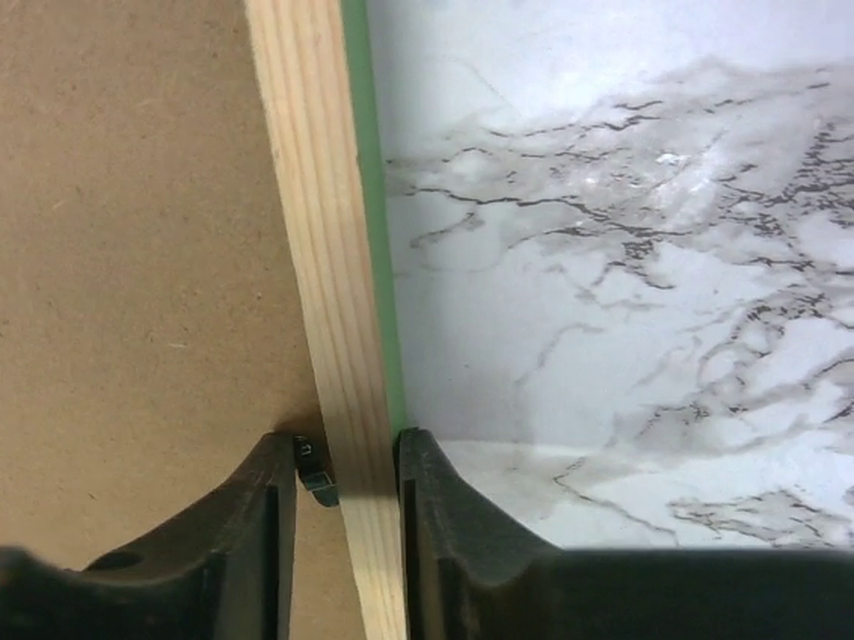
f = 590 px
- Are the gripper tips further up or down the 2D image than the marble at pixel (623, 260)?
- down
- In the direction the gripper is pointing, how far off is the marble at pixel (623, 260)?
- 0.5 inches
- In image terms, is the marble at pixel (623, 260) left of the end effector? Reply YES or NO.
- NO
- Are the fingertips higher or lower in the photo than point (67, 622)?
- higher
